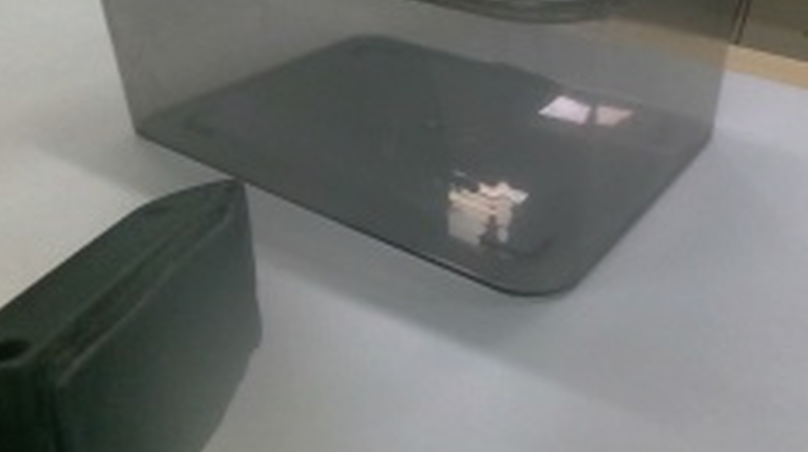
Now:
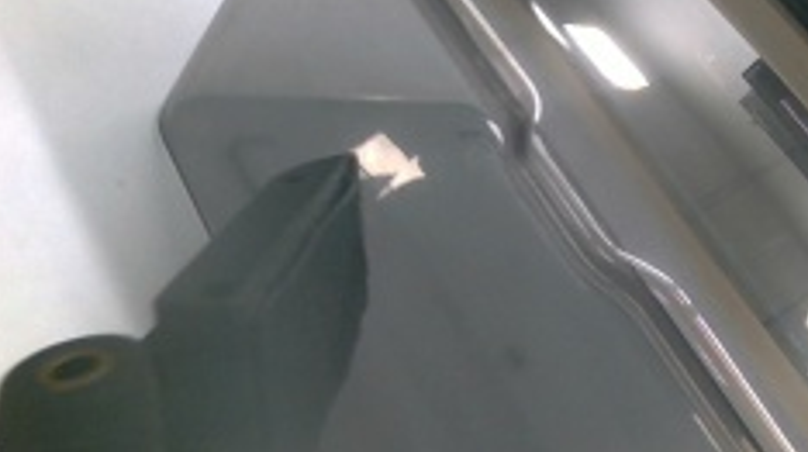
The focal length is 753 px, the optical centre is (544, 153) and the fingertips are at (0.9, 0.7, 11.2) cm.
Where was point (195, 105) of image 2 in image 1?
[155, 117]
